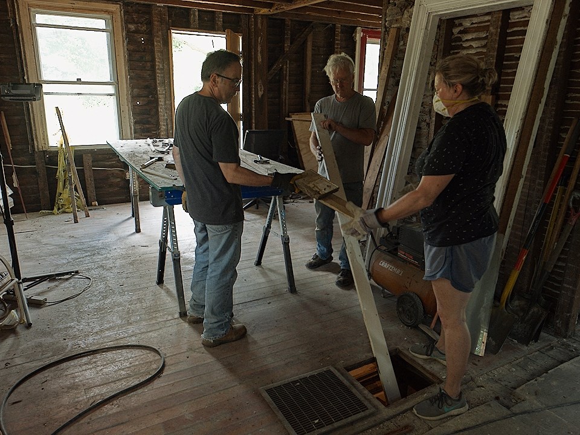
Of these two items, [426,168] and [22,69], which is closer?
[426,168]

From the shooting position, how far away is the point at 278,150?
6035 millimetres

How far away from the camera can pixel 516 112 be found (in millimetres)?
2484

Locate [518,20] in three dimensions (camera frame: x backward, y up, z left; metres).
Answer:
(-2.74, 1.26, -1.46)

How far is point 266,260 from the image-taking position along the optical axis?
154 inches

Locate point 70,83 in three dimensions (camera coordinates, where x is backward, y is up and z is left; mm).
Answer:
(-5367, 1647, 2702)

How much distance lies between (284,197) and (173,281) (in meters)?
2.99

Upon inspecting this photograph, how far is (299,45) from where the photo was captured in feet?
21.8

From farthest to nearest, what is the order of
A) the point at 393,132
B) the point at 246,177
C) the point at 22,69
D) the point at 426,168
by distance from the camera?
1. the point at 22,69
2. the point at 393,132
3. the point at 246,177
4. the point at 426,168

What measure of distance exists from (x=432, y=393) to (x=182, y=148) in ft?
5.84

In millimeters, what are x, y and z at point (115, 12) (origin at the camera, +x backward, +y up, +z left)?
(-5374, 2532, 2158)

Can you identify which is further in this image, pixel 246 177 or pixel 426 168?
pixel 246 177

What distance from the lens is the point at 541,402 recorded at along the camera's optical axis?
6.82 ft

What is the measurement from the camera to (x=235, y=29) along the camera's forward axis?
20.4 ft

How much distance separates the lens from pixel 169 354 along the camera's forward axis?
2.47 metres

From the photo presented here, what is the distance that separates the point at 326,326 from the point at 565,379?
1.34m

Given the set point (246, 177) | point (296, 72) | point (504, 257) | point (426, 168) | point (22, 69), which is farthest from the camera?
point (296, 72)

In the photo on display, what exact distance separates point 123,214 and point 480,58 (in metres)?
4.23

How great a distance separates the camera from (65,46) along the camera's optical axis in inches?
208

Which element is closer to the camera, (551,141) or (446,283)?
(446,283)

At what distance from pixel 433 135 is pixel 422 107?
0.26 metres

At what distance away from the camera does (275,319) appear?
2.90 metres

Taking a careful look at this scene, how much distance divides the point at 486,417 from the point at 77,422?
1.86m
